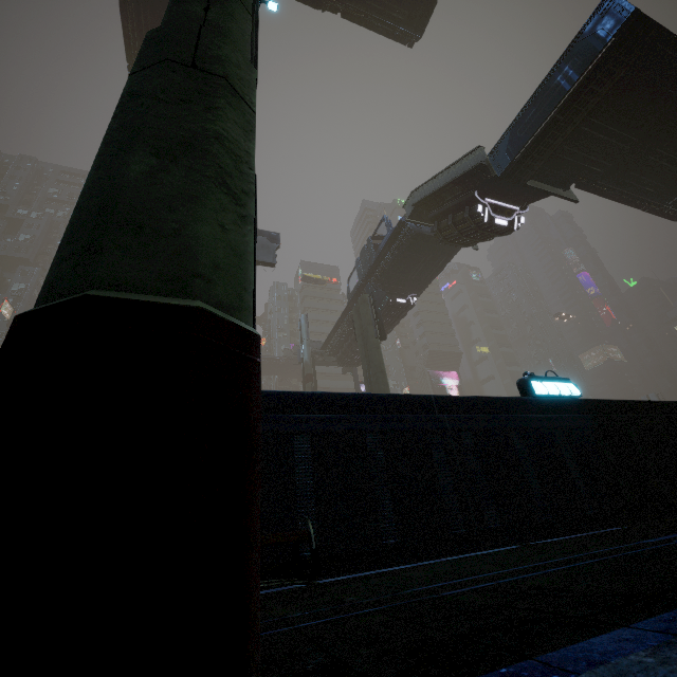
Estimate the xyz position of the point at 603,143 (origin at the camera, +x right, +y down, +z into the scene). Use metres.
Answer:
(11.86, -8.73, 15.15)

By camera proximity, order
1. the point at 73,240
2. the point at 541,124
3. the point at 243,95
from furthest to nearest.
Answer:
1. the point at 541,124
2. the point at 243,95
3. the point at 73,240

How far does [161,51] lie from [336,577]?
443 cm

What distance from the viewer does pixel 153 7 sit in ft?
67.4

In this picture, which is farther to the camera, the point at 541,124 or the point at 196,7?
the point at 541,124

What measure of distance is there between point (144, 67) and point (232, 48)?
0.69 m

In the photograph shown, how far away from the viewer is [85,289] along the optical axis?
3.81ft

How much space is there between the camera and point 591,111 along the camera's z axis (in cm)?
1326

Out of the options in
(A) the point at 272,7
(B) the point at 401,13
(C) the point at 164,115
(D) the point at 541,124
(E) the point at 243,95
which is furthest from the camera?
(B) the point at 401,13

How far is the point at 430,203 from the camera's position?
20.4 meters

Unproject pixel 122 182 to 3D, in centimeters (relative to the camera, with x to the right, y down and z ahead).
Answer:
(-93, -67, 145)

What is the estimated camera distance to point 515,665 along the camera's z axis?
0.91 meters

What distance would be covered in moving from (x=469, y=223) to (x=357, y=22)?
16.6 metres

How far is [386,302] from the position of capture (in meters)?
25.9

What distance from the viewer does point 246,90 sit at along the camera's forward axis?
92.4 inches

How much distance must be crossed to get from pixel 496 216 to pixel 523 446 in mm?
16408

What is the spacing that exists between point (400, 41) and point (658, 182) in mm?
18855

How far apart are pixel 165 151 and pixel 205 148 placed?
20 centimetres

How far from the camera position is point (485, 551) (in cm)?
391

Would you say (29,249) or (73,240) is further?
(29,249)

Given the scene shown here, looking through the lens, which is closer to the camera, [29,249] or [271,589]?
[271,589]

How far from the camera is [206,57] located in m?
2.18

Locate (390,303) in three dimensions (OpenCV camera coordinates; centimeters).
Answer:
(422, -286, 2728)
